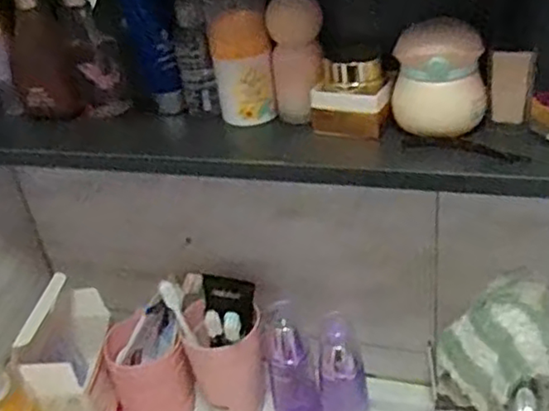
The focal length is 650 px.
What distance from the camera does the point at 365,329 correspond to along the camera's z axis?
0.655 meters

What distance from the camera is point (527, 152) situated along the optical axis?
0.429 meters

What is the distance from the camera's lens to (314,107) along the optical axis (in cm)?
48.4

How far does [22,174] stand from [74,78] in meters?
0.197

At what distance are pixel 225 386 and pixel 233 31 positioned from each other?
369 mm

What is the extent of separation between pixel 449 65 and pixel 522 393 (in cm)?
21.9

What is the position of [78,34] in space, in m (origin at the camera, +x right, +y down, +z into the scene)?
(-0.164, -0.143, 0.547)

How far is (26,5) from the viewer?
53.7 cm

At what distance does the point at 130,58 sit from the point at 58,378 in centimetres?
31.1

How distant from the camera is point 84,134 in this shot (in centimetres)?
57.9

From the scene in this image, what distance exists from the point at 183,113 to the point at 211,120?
27 mm

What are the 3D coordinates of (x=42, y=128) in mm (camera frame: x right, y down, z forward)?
(-206, -69, 584)

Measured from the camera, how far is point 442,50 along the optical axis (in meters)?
0.431

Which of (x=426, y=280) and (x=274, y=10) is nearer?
(x=274, y=10)

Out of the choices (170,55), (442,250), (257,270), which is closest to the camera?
(170,55)

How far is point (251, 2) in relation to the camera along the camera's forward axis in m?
0.473

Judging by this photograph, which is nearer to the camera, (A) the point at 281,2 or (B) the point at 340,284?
(A) the point at 281,2

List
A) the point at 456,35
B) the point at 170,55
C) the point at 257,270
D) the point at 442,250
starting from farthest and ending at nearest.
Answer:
the point at 257,270, the point at 442,250, the point at 170,55, the point at 456,35

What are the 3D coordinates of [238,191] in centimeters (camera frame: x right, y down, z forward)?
(-3.7, -1.4, 67.1)

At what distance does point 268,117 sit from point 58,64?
0.632 ft

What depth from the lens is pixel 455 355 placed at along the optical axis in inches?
19.11

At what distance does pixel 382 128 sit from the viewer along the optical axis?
0.469 m

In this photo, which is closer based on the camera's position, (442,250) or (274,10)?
(274,10)
